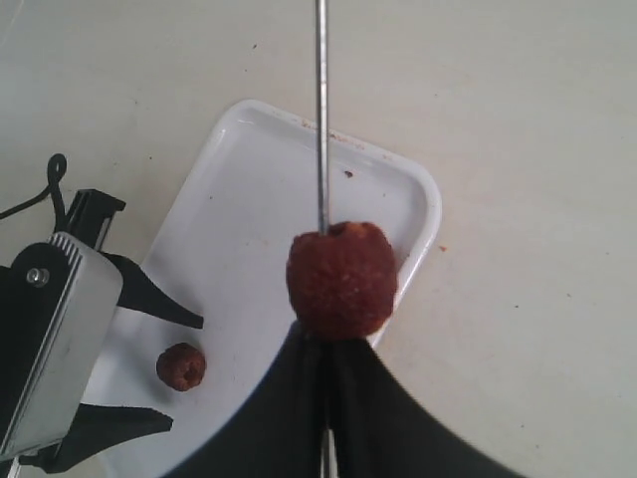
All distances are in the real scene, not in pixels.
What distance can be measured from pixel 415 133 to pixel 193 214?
170mm

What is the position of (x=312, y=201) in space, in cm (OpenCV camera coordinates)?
(-0.3, -1.1, 28.9)

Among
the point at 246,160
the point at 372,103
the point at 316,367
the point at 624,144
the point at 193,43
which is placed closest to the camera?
the point at 316,367

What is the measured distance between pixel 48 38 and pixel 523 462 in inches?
25.90

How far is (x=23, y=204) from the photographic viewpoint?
0.517m

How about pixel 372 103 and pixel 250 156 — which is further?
pixel 250 156

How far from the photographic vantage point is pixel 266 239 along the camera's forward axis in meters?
0.302

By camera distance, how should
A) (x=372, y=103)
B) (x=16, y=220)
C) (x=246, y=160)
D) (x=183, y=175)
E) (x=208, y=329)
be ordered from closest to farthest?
1. (x=372, y=103)
2. (x=208, y=329)
3. (x=246, y=160)
4. (x=183, y=175)
5. (x=16, y=220)

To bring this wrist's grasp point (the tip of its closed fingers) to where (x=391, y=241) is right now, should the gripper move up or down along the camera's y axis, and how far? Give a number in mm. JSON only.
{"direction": "up", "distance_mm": 23}

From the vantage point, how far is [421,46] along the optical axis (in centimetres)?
27.7

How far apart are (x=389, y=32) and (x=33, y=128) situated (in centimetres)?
44.5

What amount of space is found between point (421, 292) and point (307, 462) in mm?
179

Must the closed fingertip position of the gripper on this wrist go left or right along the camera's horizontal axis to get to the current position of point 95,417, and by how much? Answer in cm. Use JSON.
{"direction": "left", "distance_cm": 11.0}

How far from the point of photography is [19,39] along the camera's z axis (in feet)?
2.173

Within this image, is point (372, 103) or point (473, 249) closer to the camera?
point (473, 249)

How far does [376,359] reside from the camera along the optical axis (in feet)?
0.313

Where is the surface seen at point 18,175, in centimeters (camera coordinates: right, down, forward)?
(-32.8, -4.8, 54.4)

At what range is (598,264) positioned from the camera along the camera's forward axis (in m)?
0.197

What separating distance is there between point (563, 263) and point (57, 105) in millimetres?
525

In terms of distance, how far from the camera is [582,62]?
0.730ft

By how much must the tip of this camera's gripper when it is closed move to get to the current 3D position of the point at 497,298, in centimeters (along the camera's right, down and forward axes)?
(7.7, 0.1, 9.5)

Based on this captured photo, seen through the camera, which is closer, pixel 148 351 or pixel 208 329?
pixel 208 329

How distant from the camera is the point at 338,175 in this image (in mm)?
283

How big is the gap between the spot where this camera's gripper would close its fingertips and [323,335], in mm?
21

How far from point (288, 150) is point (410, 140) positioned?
0.085 metres

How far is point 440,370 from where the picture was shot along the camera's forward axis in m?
0.221

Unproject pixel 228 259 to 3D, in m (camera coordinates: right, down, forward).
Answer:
(-0.057, 0.025, 0.316)
